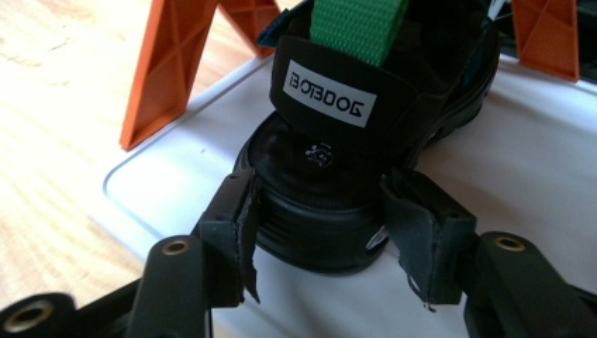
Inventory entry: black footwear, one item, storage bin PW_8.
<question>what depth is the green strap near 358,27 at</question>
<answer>8.6 centimeters</answer>
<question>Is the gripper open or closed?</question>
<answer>Partly open, with its jaws apart</answer>
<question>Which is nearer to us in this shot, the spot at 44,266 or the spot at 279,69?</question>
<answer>the spot at 279,69</answer>
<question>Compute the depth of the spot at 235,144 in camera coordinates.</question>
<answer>16.1 centimeters</answer>
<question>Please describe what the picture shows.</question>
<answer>The picture shows a black shoe with a printed label and a green strap on a white surface, with its toe between the jaws of a gripper.</answer>
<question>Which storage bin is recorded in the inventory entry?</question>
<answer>The recorded storage bin is PW_8.</answer>
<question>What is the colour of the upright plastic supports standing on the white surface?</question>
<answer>Orange</answer>
